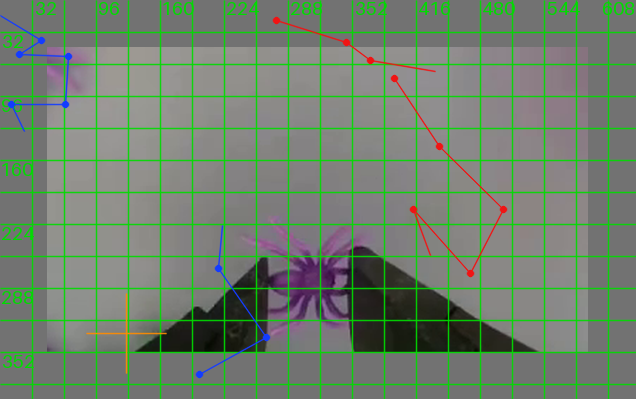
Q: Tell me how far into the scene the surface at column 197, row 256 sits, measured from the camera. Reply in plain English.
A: The surface at column 197, row 256 lies at roughly 12.3 centimeters from the camera.
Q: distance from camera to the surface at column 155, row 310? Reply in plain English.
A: The distance between the lens and the surface at column 155, row 310 is 12.4 centimeters.
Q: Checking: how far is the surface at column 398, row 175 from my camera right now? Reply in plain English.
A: The surface at column 398, row 175 appears at a camera distance of 12.9 centimeters.
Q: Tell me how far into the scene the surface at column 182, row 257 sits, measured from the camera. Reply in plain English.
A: Measured from the camera, the surface at column 182, row 257 is 12.2 centimeters away.
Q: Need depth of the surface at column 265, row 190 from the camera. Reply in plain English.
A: The camera is separated from the surface at column 265, row 190 by 12.3 centimeters.
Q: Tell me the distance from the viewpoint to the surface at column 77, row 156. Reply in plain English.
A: The distance from the camera to the surface at column 77, row 156 is 11.1 centimeters.
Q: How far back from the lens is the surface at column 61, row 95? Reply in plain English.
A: Measured from the camera, the surface at column 61, row 95 is 10.8 centimeters away.
